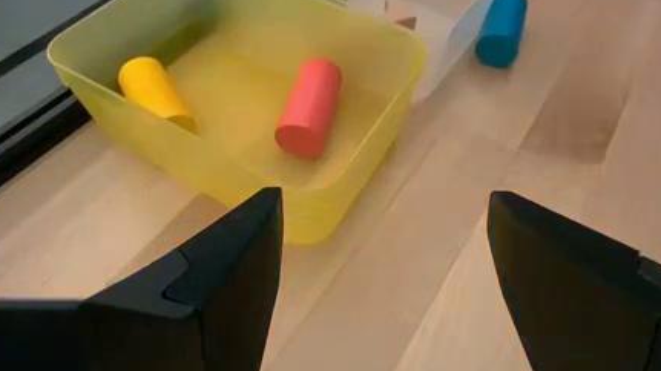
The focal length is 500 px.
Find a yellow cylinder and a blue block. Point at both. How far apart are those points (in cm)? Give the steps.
Yellow cylinder: at (144, 82), depth ≈ 30.4 cm
Blue block: at (502, 28), depth ≈ 35.1 cm
Offset across the image ≈ 24.0 cm
Depth offset = 35.1 − 30.4 = 4.7 cm
Straight-line distance = √(offset across the image² + depth offset²) = √(24.0² + 4.7²) = 24.5 cm
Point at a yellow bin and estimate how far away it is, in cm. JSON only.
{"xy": [229, 26], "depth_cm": 35.9}
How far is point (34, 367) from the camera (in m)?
0.036
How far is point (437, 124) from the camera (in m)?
0.328
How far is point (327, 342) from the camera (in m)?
0.236
